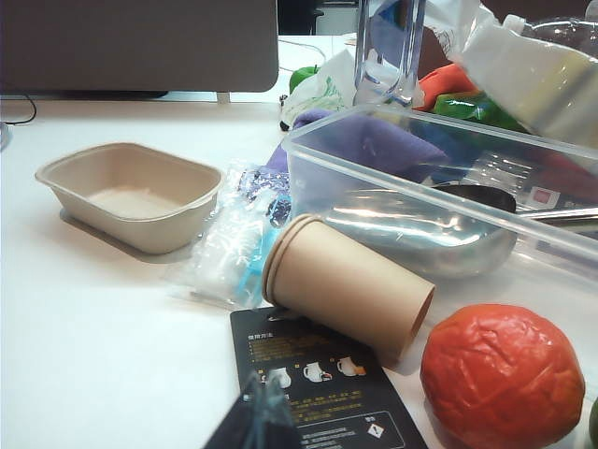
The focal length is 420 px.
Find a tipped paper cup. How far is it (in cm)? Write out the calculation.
Location: (350, 284)
Endpoints: (333, 329), (375, 253)
Span in pixels = √((375 - 333)² + (329 - 253)²) = 87 px
Actual span ≈ 5.7 cm
Depth = focal length · actual span / span in pixels = 420 · 5.7 / 87 = 27.5 cm
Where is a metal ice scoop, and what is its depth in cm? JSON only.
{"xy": [421, 229], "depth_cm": 28.5}
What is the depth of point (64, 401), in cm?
24.8
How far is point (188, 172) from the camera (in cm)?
42.8
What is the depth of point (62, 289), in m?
0.33
